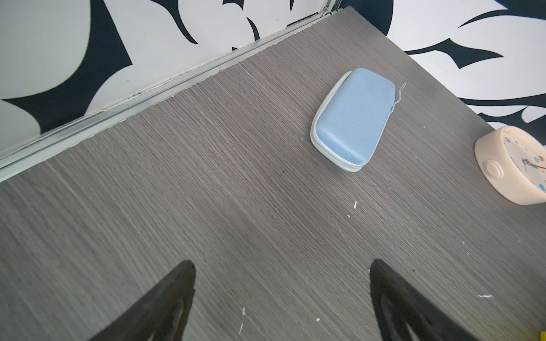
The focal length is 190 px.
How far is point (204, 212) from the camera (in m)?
0.185
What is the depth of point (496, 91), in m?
0.386
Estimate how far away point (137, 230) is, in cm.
16.6
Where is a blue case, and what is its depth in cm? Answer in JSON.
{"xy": [357, 107], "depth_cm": 24.2}
